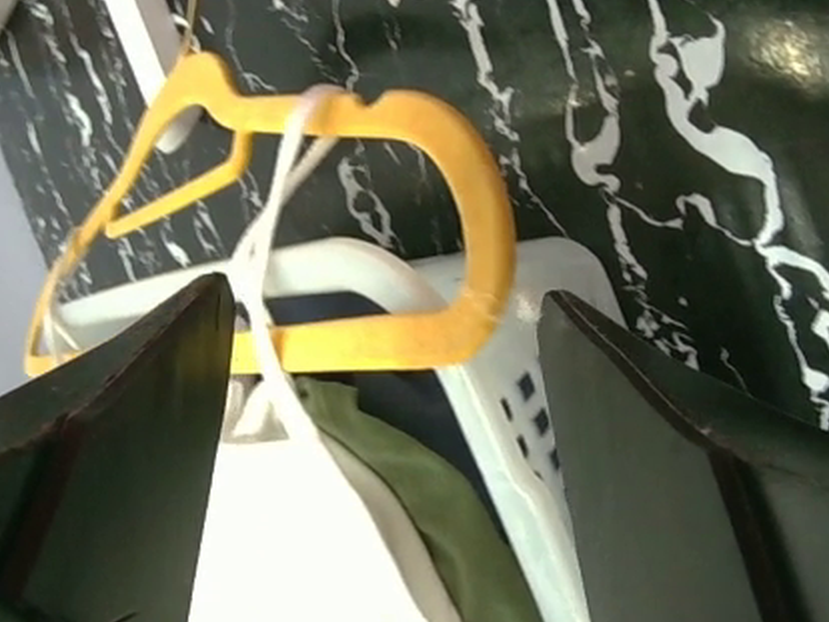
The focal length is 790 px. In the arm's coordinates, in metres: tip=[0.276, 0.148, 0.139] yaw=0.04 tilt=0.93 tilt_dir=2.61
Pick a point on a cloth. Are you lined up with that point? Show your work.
Cloth: at (481, 573)
Going straight down, the gripper lands at: (708, 152)
Offset right in the picture ≈ 0.005 m (measured parallel to the ground, though from here the point appears left of the landing spot)
Offset up in the picture ≈ -0.088 m
Picture right, in the arm's axes = (cos(yaw), sin(yaw)) = (cos(0.04), sin(0.04)) = (0.999, 0.040)
Picture up, in the arm's axes = (-sin(yaw), cos(yaw)) = (-0.040, 0.999)
Move = offset right × picture right + offset up × picture up = 0.005 × (0.999, 0.040) + (-0.088) × (-0.040, 0.999) = (0.009, -0.088) m
Target = tip + move = (0.276, 0.148) + (0.009, -0.088) = (0.285, 0.060) m
Distance to move = √(0.009² + (-0.088)²) = 0.088 m
Lined up (within 0.02 m)? 0.088 ≥ 0.02, so no
